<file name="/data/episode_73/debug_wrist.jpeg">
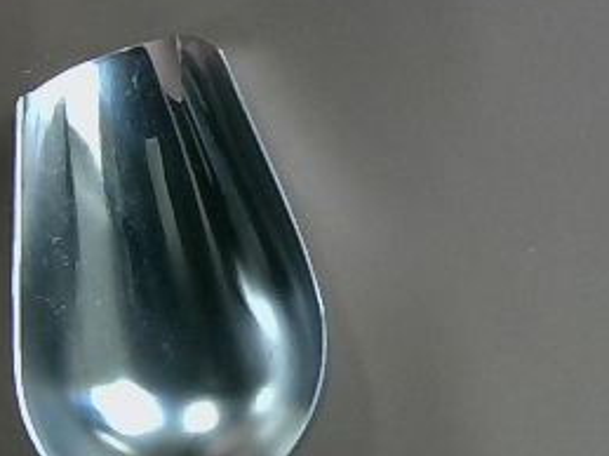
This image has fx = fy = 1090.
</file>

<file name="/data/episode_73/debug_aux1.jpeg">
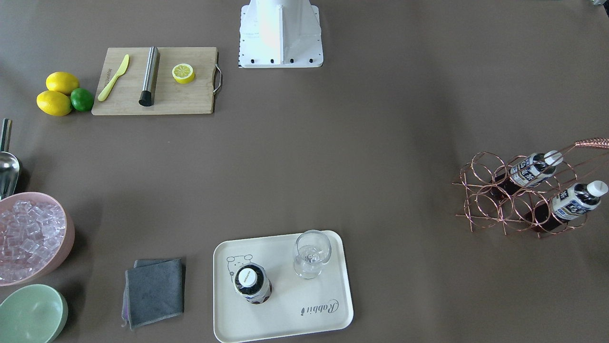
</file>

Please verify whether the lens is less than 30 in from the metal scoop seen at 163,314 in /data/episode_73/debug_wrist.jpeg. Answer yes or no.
Yes
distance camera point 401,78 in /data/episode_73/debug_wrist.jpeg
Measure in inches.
13.5
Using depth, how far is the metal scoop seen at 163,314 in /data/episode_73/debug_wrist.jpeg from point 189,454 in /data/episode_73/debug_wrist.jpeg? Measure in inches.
1.7
